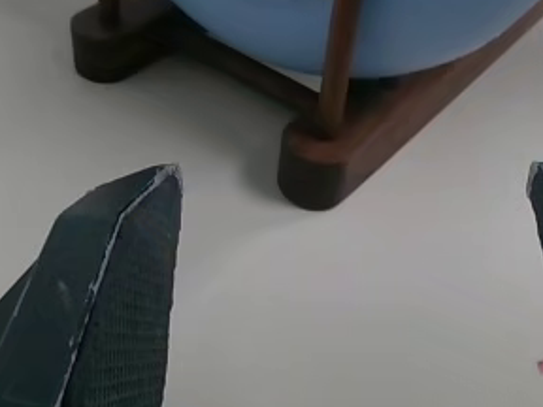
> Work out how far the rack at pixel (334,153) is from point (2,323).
0.163 meters.
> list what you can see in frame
gripper fingers, brown wooden rack, blue rounded object, pale surface, small red bit at the right edge
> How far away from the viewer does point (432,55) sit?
0.219 meters.
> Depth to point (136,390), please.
0.079 meters.
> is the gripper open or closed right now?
Open
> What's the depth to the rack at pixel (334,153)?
0.224 meters.
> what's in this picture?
A dark wooden stand with upright posts and something smooth and blue in it sits on a pale surface, with the gripper's dark, worn fingers at the left and right edges.
